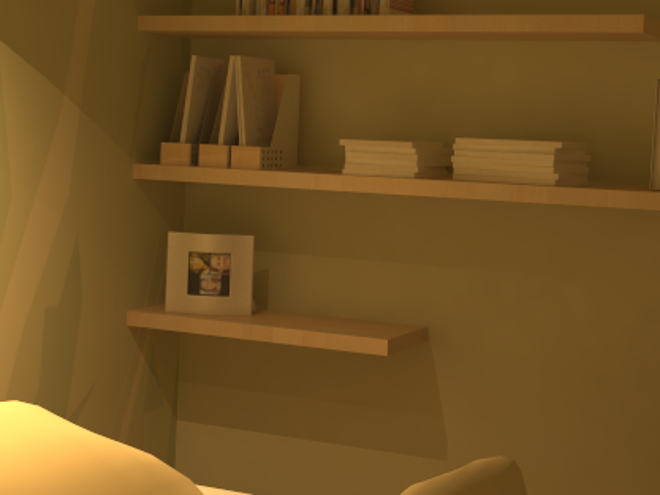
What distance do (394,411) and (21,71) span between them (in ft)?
4.49

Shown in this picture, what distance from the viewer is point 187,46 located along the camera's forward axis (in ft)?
13.1

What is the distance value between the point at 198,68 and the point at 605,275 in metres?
1.18

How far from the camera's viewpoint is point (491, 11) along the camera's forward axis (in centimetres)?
366

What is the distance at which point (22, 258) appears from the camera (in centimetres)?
333

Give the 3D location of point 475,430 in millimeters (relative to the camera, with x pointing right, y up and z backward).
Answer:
(377, -477, -3750)

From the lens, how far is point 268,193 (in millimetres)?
3940

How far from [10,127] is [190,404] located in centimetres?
117

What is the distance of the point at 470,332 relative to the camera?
374cm

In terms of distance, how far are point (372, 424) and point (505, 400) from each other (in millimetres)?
379

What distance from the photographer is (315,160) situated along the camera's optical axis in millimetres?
3877

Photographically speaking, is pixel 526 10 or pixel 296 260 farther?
pixel 296 260

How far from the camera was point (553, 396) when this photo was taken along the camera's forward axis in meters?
3.66

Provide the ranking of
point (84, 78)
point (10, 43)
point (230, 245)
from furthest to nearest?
point (230, 245) → point (84, 78) → point (10, 43)

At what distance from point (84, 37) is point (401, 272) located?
41.4 inches

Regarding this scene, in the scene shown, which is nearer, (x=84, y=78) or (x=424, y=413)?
(x=84, y=78)

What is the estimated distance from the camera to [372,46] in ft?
12.4

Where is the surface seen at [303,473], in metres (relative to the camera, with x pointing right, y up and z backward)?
(-0.08, -0.63, -3.95)

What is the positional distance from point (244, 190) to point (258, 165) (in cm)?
34

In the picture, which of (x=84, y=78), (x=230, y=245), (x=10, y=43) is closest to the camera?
(x=10, y=43)

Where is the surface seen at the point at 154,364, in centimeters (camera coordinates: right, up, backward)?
(-50, -33, -395)

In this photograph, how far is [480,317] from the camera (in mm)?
3723

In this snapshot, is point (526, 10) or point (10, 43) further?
point (526, 10)
